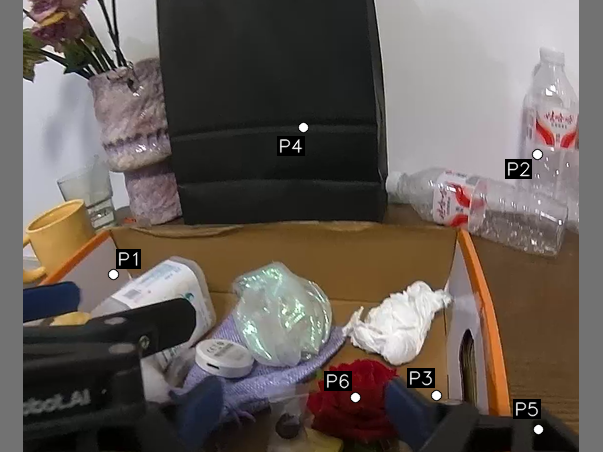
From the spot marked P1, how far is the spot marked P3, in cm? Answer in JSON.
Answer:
{"answer_cm": 31.4}
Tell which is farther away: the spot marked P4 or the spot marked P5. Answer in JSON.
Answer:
{"answer": "spot marked P4"}
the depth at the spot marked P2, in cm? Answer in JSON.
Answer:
{"answer_cm": 36.9}
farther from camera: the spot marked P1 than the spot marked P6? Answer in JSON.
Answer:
{"answer": true}
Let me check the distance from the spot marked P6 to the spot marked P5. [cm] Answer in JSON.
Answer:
{"answer_cm": 12.0}
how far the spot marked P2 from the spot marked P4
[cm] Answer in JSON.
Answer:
{"answer_cm": 27.6}
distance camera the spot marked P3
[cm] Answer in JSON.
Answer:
{"answer_cm": 20.2}
